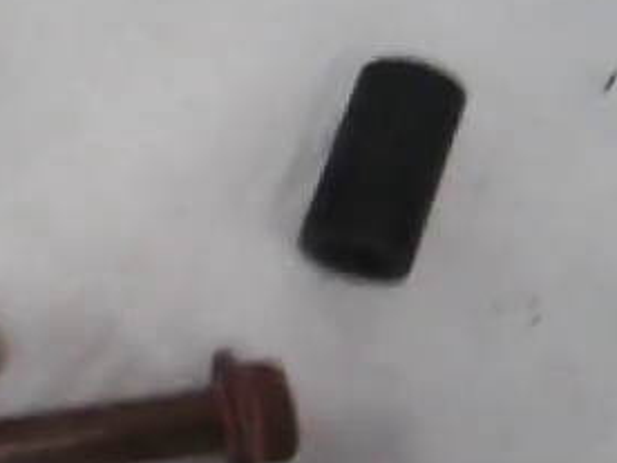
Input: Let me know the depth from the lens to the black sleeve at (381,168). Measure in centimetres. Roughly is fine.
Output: ~17 cm.
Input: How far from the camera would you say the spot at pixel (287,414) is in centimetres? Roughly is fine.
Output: ~16 cm.
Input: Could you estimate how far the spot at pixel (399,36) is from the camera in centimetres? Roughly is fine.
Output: ~20 cm.
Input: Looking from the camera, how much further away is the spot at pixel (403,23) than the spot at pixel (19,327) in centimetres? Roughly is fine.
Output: ~3 cm.
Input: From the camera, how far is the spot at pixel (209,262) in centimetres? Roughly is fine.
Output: ~18 cm.
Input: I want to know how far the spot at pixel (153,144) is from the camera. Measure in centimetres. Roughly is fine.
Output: ~18 cm.
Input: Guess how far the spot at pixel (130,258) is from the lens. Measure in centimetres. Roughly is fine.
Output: ~17 cm.
